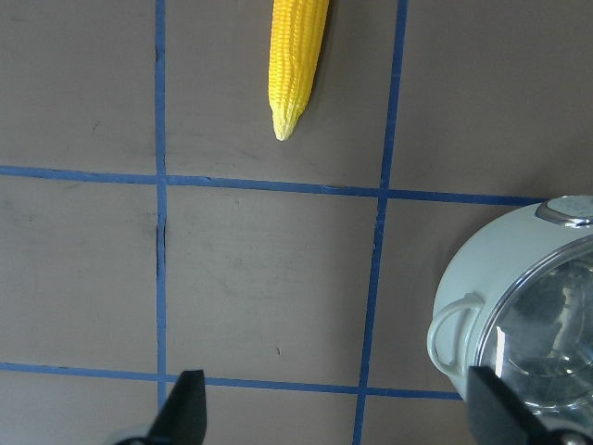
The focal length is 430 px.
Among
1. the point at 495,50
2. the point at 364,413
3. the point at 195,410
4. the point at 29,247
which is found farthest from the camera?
the point at 364,413

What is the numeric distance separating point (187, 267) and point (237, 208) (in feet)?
0.293

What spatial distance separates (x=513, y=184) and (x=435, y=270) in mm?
122

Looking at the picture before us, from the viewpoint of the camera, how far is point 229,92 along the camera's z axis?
441mm

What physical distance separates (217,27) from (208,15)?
0.014 metres

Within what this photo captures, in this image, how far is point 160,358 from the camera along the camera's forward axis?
50.4cm

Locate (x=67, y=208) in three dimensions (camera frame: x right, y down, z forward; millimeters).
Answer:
(-255, -15, 468)

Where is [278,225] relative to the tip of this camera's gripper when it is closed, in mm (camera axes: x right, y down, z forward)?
(-36, -54, 308)

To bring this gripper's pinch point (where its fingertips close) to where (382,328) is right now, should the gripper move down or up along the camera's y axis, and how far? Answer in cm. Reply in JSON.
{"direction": "down", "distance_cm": 6.4}

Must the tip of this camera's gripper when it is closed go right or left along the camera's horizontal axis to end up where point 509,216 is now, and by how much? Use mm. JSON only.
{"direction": "right", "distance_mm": 189}

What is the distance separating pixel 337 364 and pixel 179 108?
33.6 centimetres

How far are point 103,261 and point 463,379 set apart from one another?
15.29 inches

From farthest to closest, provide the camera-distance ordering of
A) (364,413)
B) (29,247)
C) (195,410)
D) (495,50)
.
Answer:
(364,413) → (29,247) → (495,50) → (195,410)

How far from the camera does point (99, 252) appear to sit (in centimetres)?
47.8

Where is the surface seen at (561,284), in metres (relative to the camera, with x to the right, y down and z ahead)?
(0.262, 0.063, 0.428)

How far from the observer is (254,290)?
485mm

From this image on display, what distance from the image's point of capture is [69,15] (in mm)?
426

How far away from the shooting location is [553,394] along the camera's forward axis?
0.413 metres

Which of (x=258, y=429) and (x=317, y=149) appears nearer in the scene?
(x=317, y=149)

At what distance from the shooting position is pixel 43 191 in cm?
46.4

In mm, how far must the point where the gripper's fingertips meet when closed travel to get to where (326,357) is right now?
355

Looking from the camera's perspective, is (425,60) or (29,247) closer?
(425,60)

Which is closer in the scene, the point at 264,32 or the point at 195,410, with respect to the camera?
the point at 195,410

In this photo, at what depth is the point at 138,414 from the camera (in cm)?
52.1

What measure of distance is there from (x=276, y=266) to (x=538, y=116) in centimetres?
31.7

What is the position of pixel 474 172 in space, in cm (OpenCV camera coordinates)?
(18.4, -5.2, 45.3)

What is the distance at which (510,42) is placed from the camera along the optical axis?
425 mm
